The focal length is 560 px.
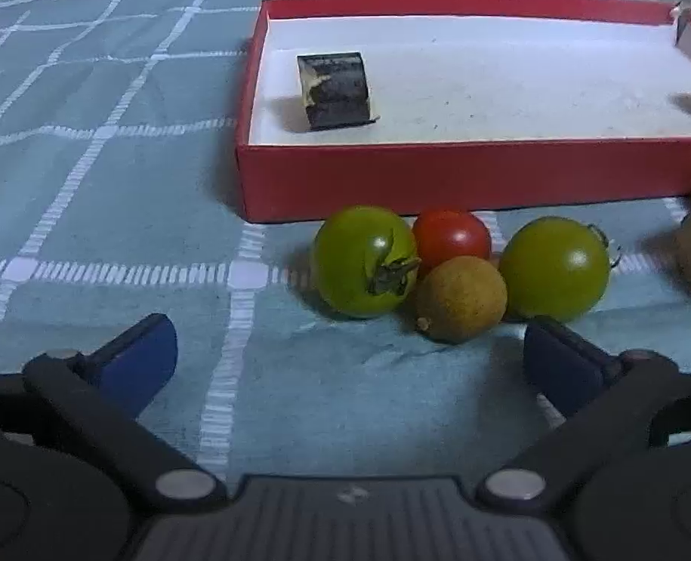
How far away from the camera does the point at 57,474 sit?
6.2 centimetres

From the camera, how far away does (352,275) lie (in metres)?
0.164

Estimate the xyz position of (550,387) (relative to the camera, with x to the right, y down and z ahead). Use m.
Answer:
(0.049, 0.027, 0.129)

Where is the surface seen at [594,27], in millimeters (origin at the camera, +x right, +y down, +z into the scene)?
(180, -175, 344)

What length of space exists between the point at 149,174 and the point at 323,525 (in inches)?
8.25

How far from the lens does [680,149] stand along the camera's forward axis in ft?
0.655

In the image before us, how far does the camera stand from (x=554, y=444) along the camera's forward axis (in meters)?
0.073

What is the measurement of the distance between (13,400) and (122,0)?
480mm

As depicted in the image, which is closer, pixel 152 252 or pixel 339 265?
pixel 339 265

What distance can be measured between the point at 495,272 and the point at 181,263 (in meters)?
0.107

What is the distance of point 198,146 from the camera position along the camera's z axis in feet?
0.831

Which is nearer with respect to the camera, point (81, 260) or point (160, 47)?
point (81, 260)

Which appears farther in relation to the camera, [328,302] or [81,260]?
[81,260]

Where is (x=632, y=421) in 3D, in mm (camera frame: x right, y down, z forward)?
(43, 23, 76)

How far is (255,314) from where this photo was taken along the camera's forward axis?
0.176 metres

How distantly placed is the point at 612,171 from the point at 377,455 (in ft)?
0.489

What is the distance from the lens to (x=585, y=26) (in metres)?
0.344

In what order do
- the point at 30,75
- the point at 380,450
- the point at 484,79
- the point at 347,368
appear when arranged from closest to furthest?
the point at 380,450, the point at 347,368, the point at 484,79, the point at 30,75

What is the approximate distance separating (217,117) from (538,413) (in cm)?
21.2

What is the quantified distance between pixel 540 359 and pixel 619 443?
6.4cm

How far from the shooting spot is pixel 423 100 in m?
0.281

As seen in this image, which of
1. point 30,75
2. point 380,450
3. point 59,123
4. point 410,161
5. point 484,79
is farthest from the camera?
point 30,75

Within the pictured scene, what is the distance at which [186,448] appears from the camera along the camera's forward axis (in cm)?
13.7
